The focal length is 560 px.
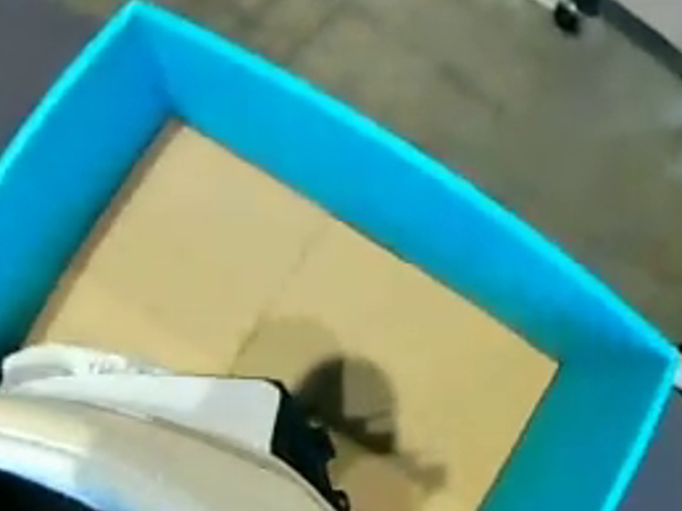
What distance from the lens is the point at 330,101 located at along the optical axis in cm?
27.4

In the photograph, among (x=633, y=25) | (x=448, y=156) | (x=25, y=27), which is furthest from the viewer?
(x=633, y=25)

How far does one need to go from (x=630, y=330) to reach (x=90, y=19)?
47.6cm

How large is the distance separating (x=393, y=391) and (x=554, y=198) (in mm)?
1083

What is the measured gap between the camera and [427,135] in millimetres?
1295

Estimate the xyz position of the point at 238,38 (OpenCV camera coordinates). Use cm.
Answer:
(-25.5, -54.5, 128.9)

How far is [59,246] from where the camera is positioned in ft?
1.132

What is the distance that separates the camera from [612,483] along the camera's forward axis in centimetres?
25.6

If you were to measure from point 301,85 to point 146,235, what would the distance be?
0.175 m

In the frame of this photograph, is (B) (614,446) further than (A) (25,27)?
No

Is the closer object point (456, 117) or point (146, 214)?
point (146, 214)

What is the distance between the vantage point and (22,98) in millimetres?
398

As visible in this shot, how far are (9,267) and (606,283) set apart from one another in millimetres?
1326

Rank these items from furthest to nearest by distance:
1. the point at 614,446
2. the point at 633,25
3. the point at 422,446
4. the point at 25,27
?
the point at 633,25, the point at 25,27, the point at 422,446, the point at 614,446

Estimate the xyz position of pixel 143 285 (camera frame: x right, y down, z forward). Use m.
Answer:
(-0.139, 0.017, 0.374)

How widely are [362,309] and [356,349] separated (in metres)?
0.028

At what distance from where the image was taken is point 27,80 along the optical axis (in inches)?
15.82

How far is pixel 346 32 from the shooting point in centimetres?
133.0

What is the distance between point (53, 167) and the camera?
289 millimetres

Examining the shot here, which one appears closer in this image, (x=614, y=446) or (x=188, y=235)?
(x=614, y=446)

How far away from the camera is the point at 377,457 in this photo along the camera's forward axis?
373mm

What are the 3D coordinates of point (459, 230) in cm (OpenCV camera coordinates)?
(6.6, -1.5, 30.9)

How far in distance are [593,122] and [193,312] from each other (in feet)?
4.429
